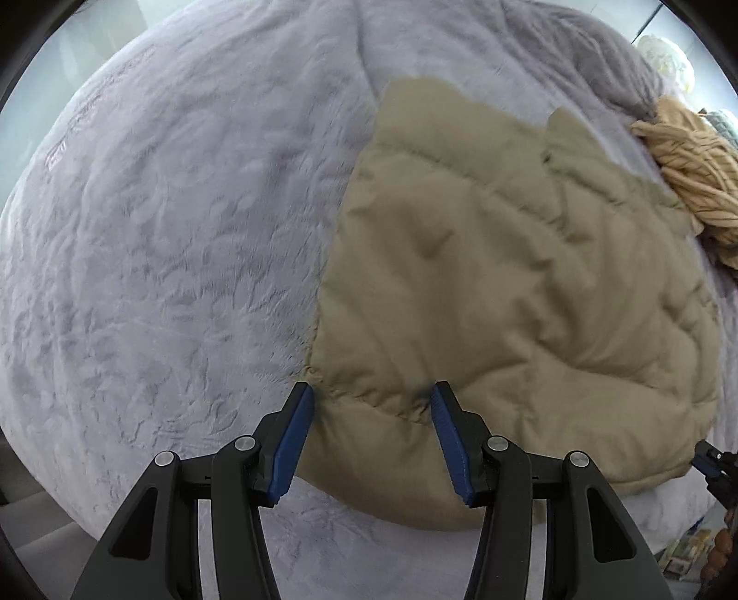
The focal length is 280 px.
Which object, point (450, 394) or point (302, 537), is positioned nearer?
point (450, 394)

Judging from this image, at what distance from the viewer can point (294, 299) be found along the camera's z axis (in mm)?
158

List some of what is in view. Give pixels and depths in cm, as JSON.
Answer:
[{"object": "grey plush bed cover", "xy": [162, 254], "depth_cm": 15.6}, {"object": "beige quilted puffer coat", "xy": [508, 286], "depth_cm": 12.5}]

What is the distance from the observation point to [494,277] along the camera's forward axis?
12.5 cm

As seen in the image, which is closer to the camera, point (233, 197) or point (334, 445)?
point (334, 445)

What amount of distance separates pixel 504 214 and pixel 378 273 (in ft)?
0.237

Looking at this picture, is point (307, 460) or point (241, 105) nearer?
point (307, 460)

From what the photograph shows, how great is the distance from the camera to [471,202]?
0.414 feet

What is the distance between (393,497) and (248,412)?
92 millimetres

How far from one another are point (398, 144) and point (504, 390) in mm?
140

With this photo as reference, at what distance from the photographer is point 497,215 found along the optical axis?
0.415ft

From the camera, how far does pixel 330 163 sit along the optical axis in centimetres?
17.8

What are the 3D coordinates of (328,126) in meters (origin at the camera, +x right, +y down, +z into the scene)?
(-0.033, -0.145, 0.183)

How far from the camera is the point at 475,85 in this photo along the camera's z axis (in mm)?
231

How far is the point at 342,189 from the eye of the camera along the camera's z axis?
0.175 m

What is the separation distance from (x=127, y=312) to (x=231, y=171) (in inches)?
4.95

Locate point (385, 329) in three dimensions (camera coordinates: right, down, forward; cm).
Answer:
(0.6, 0.6, 12.4)

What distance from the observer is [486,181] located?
0.131m
